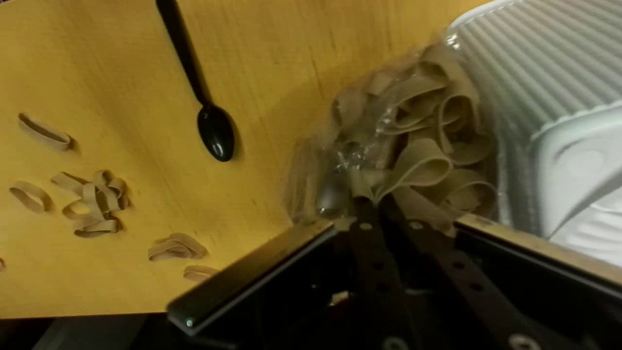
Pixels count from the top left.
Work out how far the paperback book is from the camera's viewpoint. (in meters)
I don't see a paperback book.
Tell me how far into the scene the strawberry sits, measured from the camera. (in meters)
I can't see the strawberry here.
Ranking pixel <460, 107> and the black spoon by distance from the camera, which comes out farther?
the black spoon
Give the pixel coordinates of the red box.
I can't answer that: there isn't a red box in the photo.
